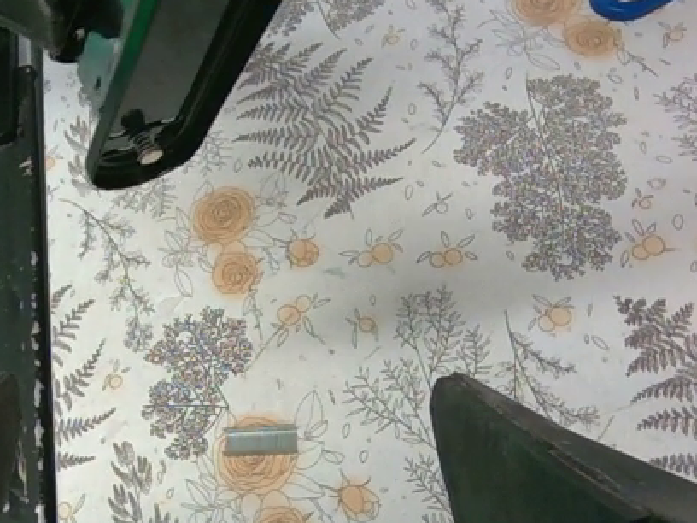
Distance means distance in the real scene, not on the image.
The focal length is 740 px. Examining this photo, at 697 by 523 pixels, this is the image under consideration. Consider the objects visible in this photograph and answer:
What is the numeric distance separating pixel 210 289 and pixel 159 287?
0.031 meters

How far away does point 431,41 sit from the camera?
481mm

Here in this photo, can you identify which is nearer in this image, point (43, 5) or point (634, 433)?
point (43, 5)

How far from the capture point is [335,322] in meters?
0.392

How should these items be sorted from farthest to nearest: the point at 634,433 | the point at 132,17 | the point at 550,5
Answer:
the point at 550,5 → the point at 634,433 → the point at 132,17

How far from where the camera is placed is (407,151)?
44.1 centimetres

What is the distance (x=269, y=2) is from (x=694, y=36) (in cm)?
36.3

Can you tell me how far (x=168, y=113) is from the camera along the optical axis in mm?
197

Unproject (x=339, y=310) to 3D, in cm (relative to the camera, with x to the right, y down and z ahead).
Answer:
(-0.6, 2.6, 39.6)

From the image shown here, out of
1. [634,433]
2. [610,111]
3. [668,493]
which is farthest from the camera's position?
[610,111]

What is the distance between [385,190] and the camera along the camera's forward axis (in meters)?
0.430

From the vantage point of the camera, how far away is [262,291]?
1.336 ft

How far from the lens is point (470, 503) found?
0.431ft

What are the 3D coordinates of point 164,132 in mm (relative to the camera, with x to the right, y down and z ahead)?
(-52, -36, 205)

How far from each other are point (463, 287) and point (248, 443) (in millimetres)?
136

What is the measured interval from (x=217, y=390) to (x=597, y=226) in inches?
8.35

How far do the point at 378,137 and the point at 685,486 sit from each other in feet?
1.210

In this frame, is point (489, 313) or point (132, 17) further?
point (489, 313)

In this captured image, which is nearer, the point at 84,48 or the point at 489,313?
the point at 84,48

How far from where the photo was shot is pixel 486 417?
125 millimetres

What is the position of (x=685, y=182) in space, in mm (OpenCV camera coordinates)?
(169, -40, 409)

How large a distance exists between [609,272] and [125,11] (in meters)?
0.288

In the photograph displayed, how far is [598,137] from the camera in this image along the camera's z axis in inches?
16.92
